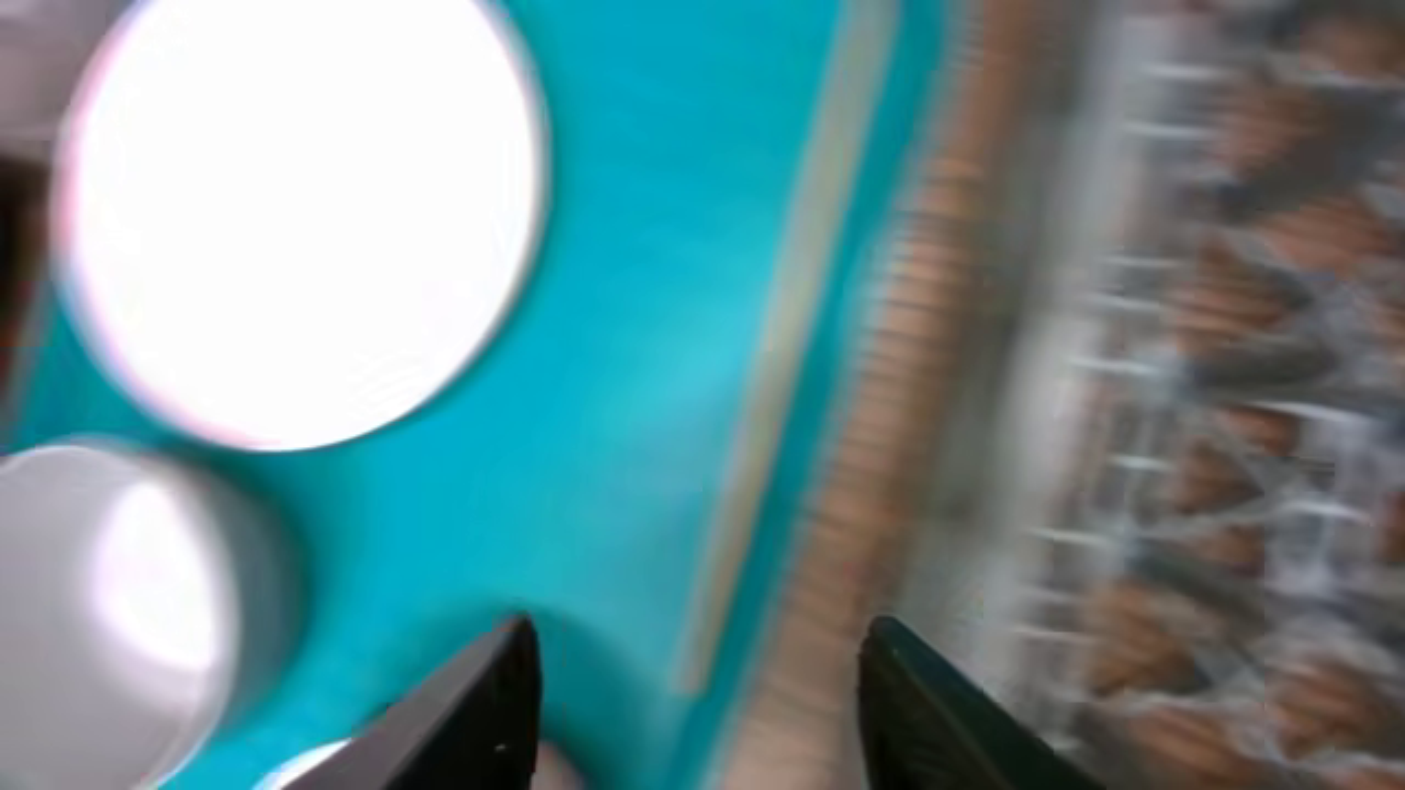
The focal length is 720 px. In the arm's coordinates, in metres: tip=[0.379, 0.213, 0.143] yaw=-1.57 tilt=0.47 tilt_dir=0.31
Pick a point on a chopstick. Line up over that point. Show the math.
Chopstick: at (780, 396)
Spot straight below the gripper: (764, 503)
Gap right in the picture ≈ 0.005 m
Gap up in the picture ≈ 0.036 m
Picture right, in the arm's axes = (cos(yaw), sin(yaw)) = (cos(-1.57), sin(-1.57)) = (0.001, -1.000)
Picture up, in the arm's axes = (-sin(yaw), cos(yaw)) = (1.000, 0.001)
Move = gap right × picture right + gap up × picture up = 0.005 × (0.001, -1.000) + 0.036 × (1.000, 0.001) = (0.036, -0.005) m
New position = tip + move = (0.379, 0.213) + (0.036, -0.005) = (0.415, 0.208) m
Distance to move = √(0.036² + (-0.005)²) = 0.036 m
Lined up before moving (within 0.02 m)? 0.036 ≥ 0.02, so no
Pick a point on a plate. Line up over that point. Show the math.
Plate: at (297, 220)
Spot straight below the gripper: (764, 503)
Gap right in the picture ≈ -0.178 m
Gap up in the picture ≈ 0.102 m
Picture right, in the arm's axes = (cos(yaw), sin(yaw)) = (cos(-1.57), sin(-1.57)) = (0.001, -1.000)
Picture up, in the arm's axes = (-sin(yaw), cos(yaw)) = (1.000, 0.001)
Move = gap right × picture right + gap up × picture up = -0.178 × (0.001, -1.000) + 0.102 × (1.000, 0.001) = (0.102, 0.178) m
New position = tip + move = (0.379, 0.213) + (0.102, 0.178) = (0.481, 0.391) m
Distance to move = √(0.102² + 0.178²) = 0.205 m
Lined up before moving (within 0.02 m)? 0.205 ≥ 0.02, so no
